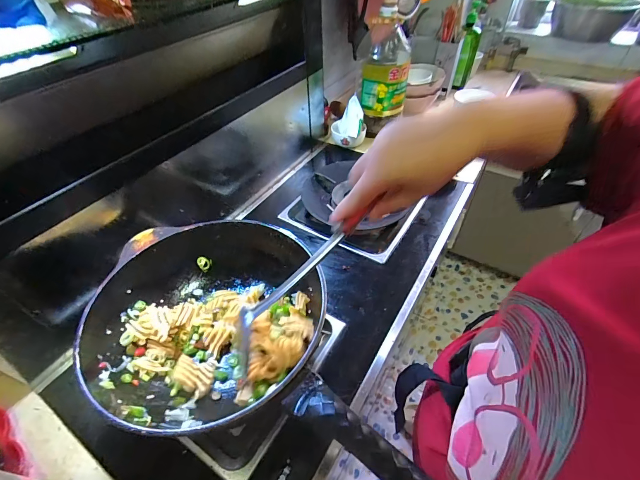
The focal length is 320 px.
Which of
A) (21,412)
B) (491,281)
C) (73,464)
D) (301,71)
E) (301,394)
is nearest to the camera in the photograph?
(301,394)

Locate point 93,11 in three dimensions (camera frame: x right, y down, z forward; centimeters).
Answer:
(-19.9, -20.1, 28.2)

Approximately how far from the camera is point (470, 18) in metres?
1.082

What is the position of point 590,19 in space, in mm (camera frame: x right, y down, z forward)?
(929, -758, 1102)

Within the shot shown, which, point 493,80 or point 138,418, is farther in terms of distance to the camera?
point 493,80

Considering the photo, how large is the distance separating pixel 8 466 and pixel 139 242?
32.9 centimetres

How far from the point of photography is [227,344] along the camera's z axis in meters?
0.494

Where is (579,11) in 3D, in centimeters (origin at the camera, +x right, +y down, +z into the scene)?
(88.5, -77.9, 109.2)

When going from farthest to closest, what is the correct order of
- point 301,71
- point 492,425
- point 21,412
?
point 301,71, point 21,412, point 492,425

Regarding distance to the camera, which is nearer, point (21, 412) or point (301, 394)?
point (301, 394)

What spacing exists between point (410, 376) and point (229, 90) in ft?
2.546

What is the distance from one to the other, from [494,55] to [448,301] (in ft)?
3.438

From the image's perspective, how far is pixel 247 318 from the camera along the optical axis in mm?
401

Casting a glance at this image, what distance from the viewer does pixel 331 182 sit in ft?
2.689

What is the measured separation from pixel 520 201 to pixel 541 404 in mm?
232

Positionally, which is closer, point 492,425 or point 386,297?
point 492,425

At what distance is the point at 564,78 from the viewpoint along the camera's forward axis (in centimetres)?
122.3

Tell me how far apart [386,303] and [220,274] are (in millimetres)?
315

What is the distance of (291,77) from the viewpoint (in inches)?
30.43

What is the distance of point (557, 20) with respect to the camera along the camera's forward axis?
1.139 meters

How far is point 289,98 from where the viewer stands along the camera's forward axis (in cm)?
81.7

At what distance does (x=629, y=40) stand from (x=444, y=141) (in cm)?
141.9

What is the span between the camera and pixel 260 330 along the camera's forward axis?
46.8 centimetres
